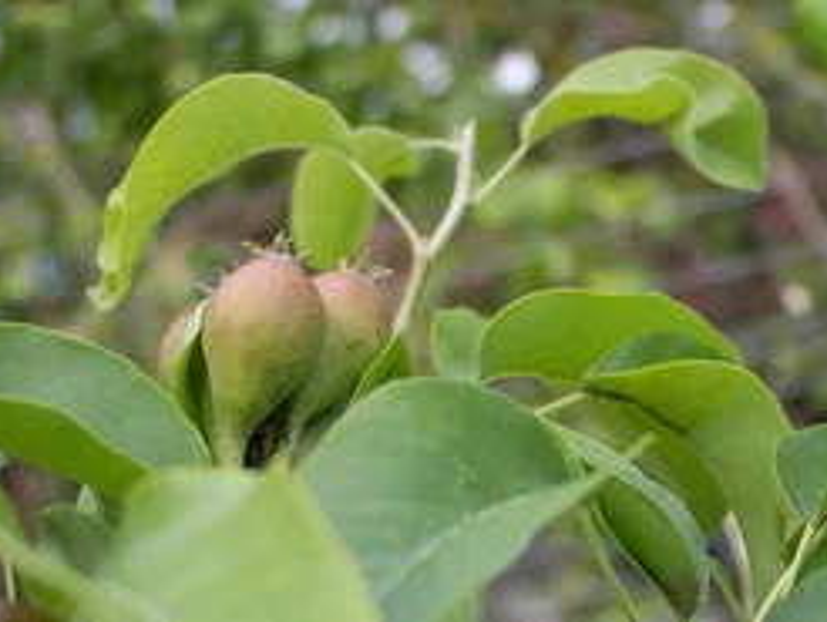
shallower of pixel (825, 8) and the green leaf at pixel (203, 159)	The green leaf at pixel (203, 159)
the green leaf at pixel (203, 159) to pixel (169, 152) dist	1.1 cm
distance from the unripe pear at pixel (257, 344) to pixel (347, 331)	2.4 cm
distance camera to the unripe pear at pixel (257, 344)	41.1 cm
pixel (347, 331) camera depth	43.0 cm
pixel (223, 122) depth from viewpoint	45.0 cm
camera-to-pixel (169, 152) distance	44.2 cm
